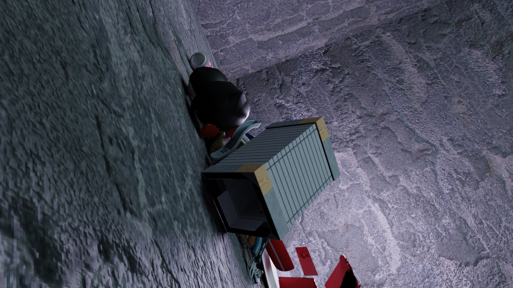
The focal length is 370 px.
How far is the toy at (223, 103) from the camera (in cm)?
90.2
